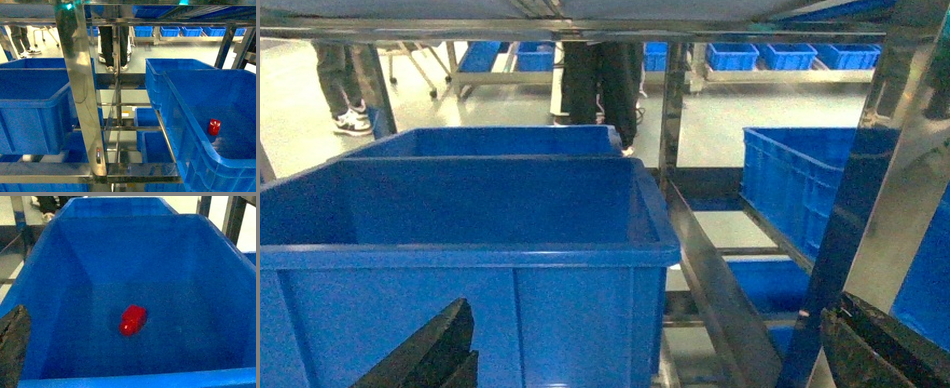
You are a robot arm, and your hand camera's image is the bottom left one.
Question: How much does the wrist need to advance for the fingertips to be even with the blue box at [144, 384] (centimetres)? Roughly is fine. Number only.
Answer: 7

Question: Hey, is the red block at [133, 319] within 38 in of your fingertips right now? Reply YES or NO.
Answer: YES

